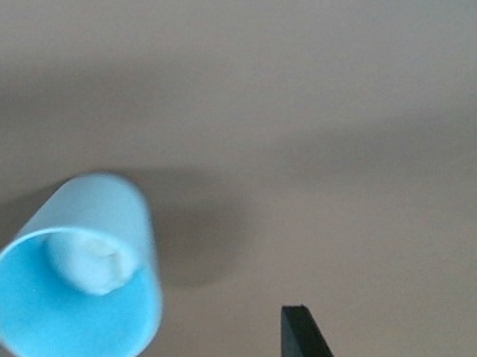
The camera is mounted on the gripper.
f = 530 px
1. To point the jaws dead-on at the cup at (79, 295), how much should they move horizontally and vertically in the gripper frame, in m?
left: 0.04; down: 0.04
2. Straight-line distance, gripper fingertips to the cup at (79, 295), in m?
0.13
